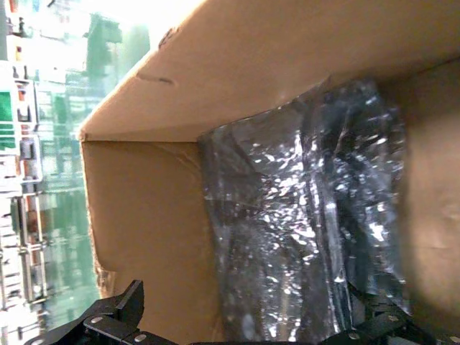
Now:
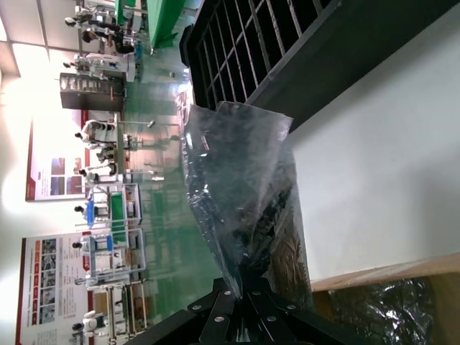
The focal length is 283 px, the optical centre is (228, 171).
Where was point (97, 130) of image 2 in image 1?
out of view
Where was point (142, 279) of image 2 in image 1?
[38, 191]
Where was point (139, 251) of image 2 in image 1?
[35, 161]
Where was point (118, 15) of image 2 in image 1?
out of view
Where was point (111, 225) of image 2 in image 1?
out of view
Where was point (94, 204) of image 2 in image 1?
out of view
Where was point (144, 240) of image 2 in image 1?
[41, 150]
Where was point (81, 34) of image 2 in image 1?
out of view
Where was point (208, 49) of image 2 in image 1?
out of view
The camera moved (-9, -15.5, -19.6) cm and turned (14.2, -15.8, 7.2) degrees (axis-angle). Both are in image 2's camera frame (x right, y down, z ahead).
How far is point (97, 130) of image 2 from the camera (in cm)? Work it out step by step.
In image 1: out of view, so can't triangulate
Depth ~ 452.1 cm
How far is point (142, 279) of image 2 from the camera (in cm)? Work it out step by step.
In image 1: (38, 191)
Lens distortion: small
Corrected for the turn = (38, 191) rotated by (-14.2, 15.8, -7.2) degrees = (136, 275)
Shift in x = 136 - 142 = -6 px, too small to triangulate
Depth ~ 609.2 cm
